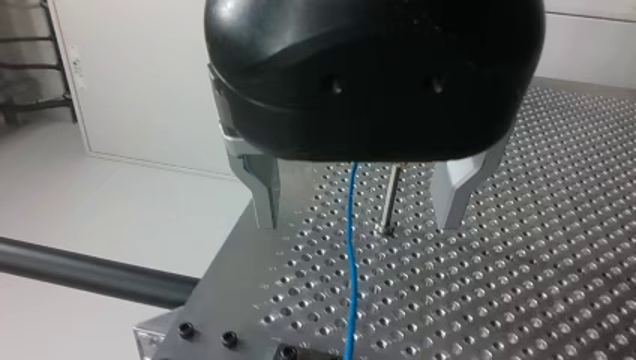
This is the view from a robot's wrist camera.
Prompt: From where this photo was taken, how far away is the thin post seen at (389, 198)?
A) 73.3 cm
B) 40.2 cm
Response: B)

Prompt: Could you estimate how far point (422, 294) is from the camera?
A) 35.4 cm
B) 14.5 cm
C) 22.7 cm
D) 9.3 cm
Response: A)

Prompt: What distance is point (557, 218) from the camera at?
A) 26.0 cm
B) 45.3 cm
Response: B)

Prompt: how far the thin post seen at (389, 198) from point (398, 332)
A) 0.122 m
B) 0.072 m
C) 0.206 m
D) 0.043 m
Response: A)

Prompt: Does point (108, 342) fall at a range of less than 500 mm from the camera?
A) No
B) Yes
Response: A)

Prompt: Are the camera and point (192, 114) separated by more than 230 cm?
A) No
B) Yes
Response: A)

